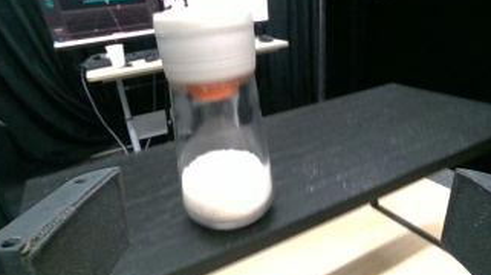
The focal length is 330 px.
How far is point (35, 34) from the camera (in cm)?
178.7
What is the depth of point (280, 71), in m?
2.535
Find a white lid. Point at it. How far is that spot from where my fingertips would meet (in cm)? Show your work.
Where the fingertips would meet: pixel (283, 185), depth: about 11.4 cm
White lid: pixel (204, 37), depth: about 16.8 cm
Forward = object depth - fingertip depth = 16.8 - 11.4 = 5.4 cm
Right of the fingertips: about -3.5 cm
Down from the fingertips: about -7.2 cm
Distance = sqrt(forward^2 + right^2 + down^2) = sqrt(5.4^2 + (-3.5)^2 + (-7.2)^2) = 9.7 cm
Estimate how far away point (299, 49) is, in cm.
254.5
